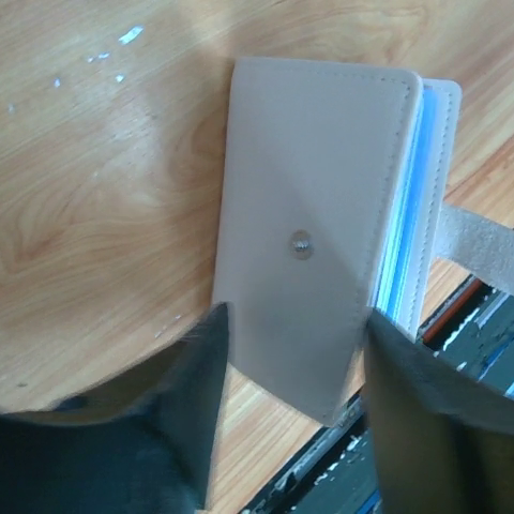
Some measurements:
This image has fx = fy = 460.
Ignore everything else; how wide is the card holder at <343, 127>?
7.6 cm
